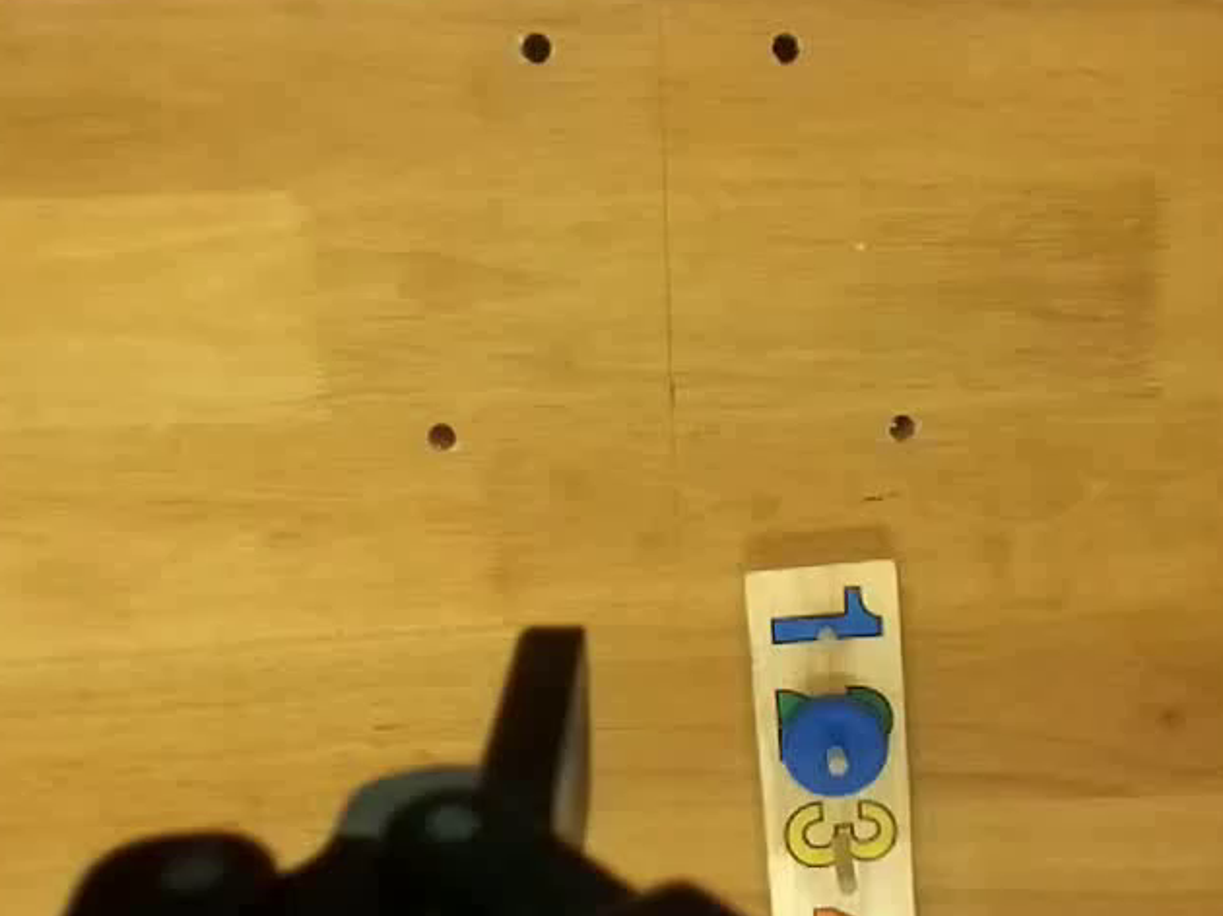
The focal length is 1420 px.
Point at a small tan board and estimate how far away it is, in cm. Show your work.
Position in the image: (827, 606)
Endpoints: (762, 793), (909, 784)
Size in pixels = √((909 − 762)² + (793 − 784)²) = 147 px
Actual size ≈ 5.5 cm
Depth = focal length × actual size / size in pixels = 1420 × 5.5 / 147 = 53.1 cm
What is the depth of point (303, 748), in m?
0.529
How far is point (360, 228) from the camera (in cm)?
47.8
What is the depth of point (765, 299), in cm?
48.4
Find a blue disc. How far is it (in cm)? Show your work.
Position in the image: (837, 722)
Endpoints: (781, 746), (888, 746)
Size in pixels = 888 − 781 = 107 px
Actual size ≈ 3.9 cm
Depth = focal length × actual size / size in pixels = 1420 × 3.9 / 107 = 51.8 cm
